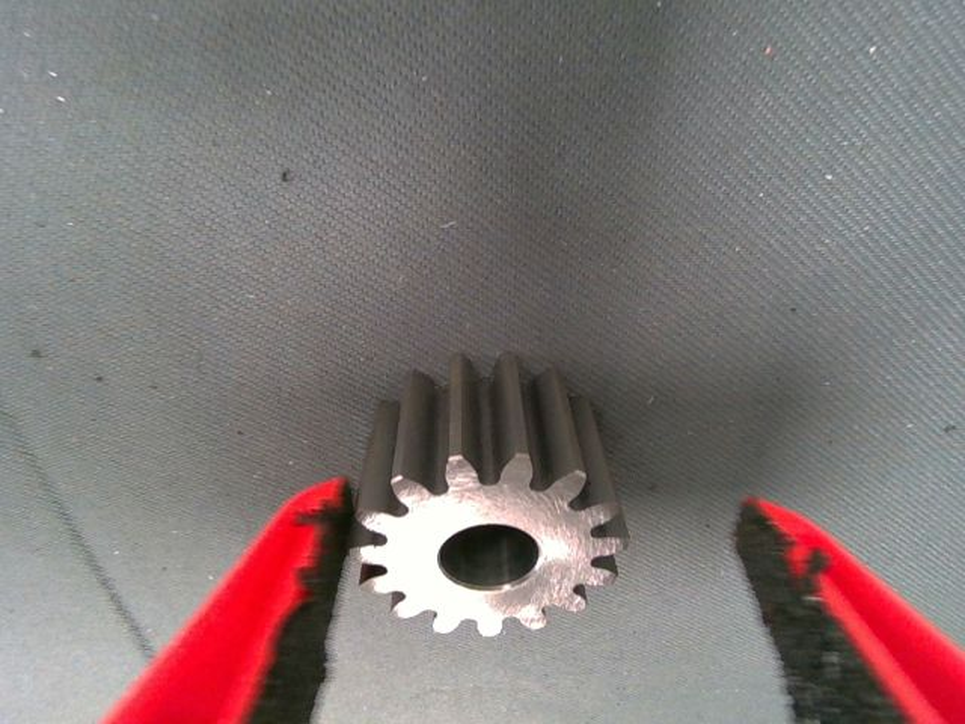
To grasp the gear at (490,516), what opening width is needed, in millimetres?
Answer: About 35 millimetres
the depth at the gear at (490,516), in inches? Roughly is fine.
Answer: About 3 inches
